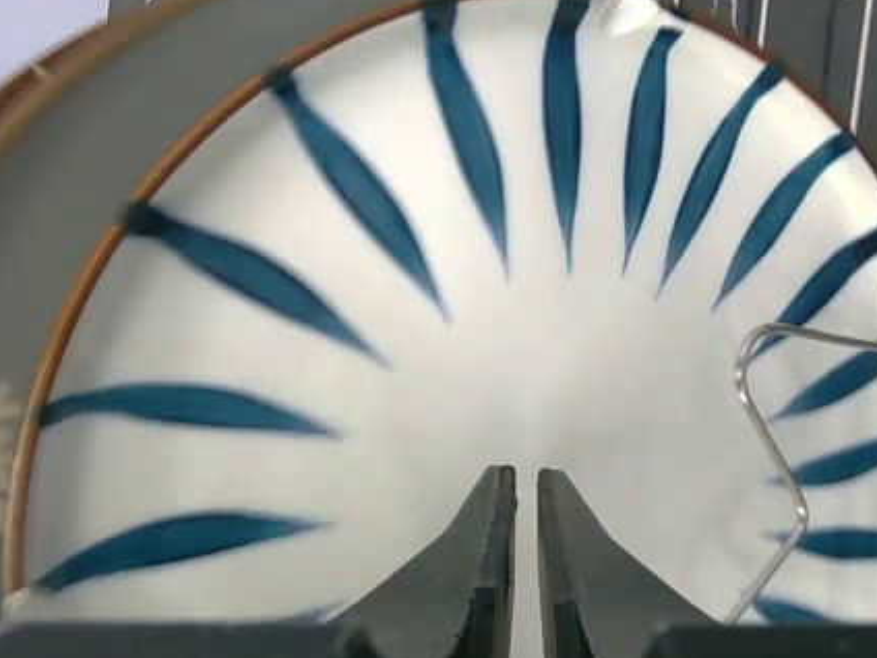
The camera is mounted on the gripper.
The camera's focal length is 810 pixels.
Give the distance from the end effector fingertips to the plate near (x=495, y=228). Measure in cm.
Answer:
4.9
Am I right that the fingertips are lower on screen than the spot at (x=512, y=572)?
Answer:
no
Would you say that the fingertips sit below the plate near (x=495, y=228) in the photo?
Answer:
yes
